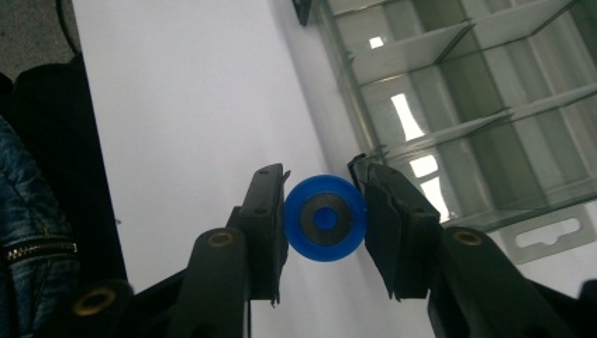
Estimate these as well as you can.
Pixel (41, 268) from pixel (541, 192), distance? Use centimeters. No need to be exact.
About 29 centimeters.
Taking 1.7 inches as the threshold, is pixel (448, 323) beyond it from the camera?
yes
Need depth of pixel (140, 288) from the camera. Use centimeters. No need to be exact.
About 17 centimeters from the camera.
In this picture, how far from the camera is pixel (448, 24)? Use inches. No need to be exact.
Roughly 7 inches.
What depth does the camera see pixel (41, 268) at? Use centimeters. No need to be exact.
20 centimeters, roughly.
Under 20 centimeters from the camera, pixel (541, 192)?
yes
